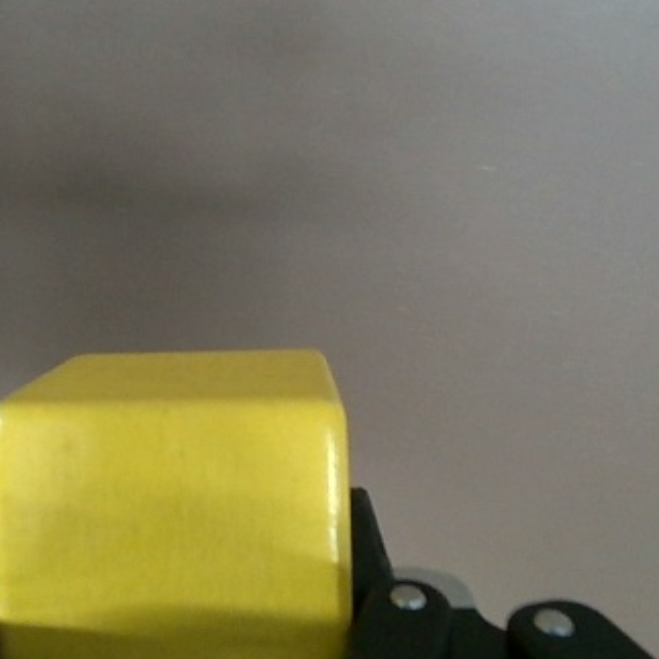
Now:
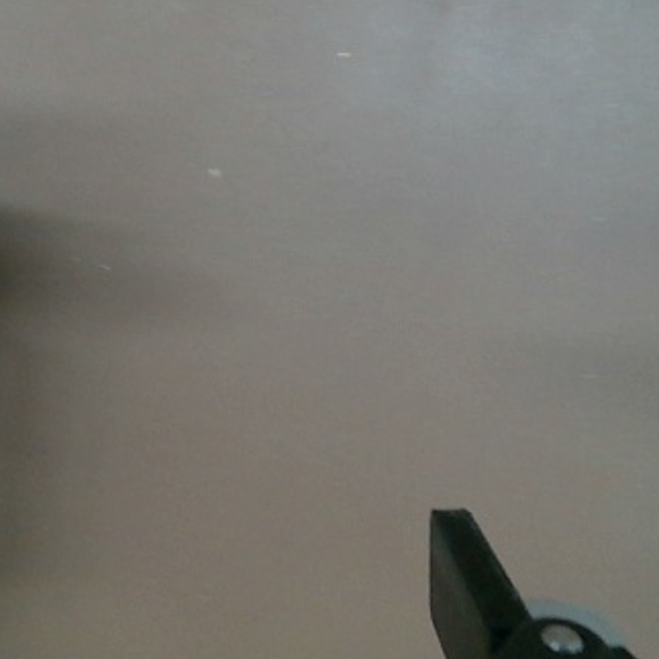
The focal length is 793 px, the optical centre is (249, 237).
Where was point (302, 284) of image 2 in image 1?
[138, 33]
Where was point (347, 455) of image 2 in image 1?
[201, 236]
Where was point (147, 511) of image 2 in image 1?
[7, 276]
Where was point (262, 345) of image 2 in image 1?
[100, 104]
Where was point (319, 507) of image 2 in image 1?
[175, 290]
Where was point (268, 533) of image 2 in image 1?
[125, 313]
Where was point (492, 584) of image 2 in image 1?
on the gripper
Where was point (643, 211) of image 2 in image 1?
out of view
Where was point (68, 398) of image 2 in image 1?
out of view
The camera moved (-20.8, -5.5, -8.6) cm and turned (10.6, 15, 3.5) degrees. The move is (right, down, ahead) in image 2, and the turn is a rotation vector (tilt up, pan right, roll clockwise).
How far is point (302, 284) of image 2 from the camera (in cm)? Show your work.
Match in image 1: (138, 33)
Lens distortion: small
Corrected for the turn = (138, 33) rotated by (-10.6, -15, -3.5) degrees = (-89, 189)
Disparity in x = -89 - 302 = -391 px
Pixels from centre = -89 - 249 = -338 px
Depth = (focal length · move right - pixels from centre · move ahead) / disparity = (793 · (-20.8) - (-338) · (-8.6)) / (-391) = (-16494.4 - 2906.8) / (-391) = -19401.2 / (-391) = 49.6 cm
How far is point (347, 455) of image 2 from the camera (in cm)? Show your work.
Match in image 1: (201, 236)
Lens distortion: small
Corrected for the turn = (201, 236) rotated by (-10.6, -15, -3.5) degrees = (-14, 399)
Disparity in x = -14 - 347 = -361 px
Pixels from centre = -14 - 249 = -263 px
Depth = (focal length · move right - pixels from centre · move ahead) / disparity = (793 · (-20.8) - (-263) · (-8.6)) / (-361) = (-16494.4 - 2261.8) / (-361) = -18756.2 / (-361) = 52.0 cm
